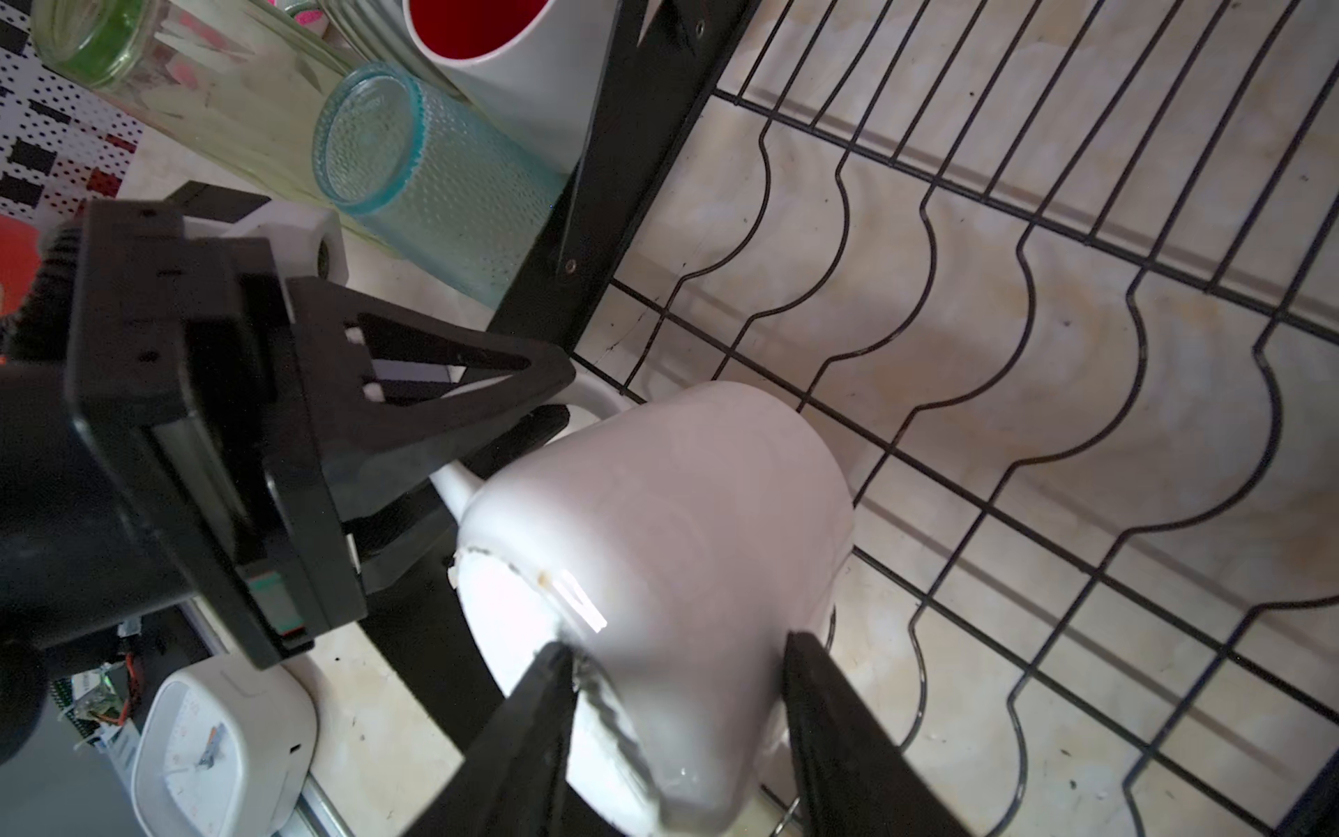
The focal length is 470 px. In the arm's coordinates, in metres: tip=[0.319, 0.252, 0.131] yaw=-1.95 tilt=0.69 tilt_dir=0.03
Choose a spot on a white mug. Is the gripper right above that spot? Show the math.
White mug: at (657, 542)
Spot straight below the gripper: (677, 679)
Offset right in the picture ≈ -0.001 m
Offset up in the picture ≈ 0.026 m
Picture right, in the arm's axes = (cos(yaw), sin(yaw)) = (cos(-1.95), sin(-1.95)) = (-0.370, -0.929)
Picture up, in the arm's axes = (-sin(yaw), cos(yaw)) = (0.929, -0.370)
Move = offset right * picture right + offset up * picture up = -0.001 * (-0.370, -0.929) + 0.026 * (0.929, -0.370) = (0.025, -0.009) m
Target = tip + move = (0.319, 0.252) + (0.025, -0.009) = (0.344, 0.243) m
Length of the move = sqrt(0.025^2 + (-0.009)^2) = 0.027 m
Lined up (within 0.02 m)? 0.027 >= 0.02, so no
